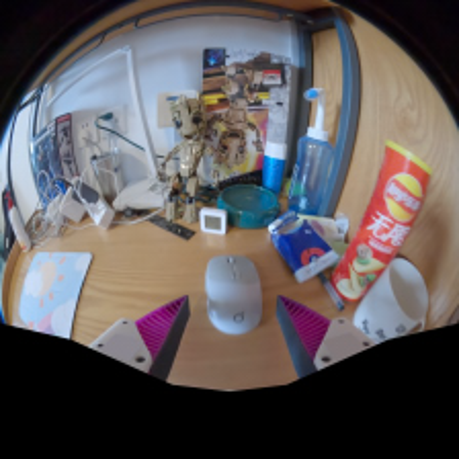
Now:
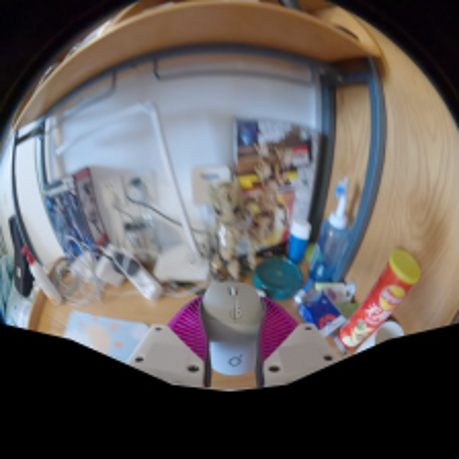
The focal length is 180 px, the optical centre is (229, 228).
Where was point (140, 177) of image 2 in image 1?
[112, 111]
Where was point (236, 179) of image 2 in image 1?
[202, 98]
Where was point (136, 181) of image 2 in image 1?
[108, 116]
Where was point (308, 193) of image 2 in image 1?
[283, 116]
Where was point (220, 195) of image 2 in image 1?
[179, 105]
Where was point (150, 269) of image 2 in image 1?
[110, 200]
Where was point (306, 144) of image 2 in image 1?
[278, 69]
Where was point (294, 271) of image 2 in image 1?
[268, 197]
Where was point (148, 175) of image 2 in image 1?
[120, 109]
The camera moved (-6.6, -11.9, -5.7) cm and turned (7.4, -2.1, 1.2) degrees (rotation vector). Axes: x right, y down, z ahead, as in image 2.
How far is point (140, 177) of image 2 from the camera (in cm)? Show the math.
Same point in image 1: (112, 111)
Lens distortion: too large to triangulate
Depth ≈ 40.9 cm
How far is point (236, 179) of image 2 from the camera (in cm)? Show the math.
Same point in image 1: (202, 98)
Lens distortion: too large to triangulate
Depth ≈ 36.8 cm
